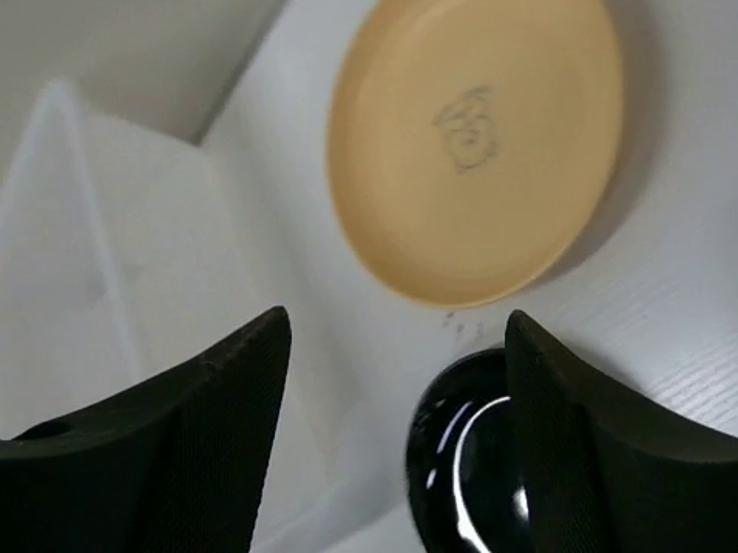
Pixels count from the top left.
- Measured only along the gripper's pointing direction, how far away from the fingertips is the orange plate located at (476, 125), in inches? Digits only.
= 7.5
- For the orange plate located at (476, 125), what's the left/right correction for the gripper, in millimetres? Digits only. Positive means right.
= +36
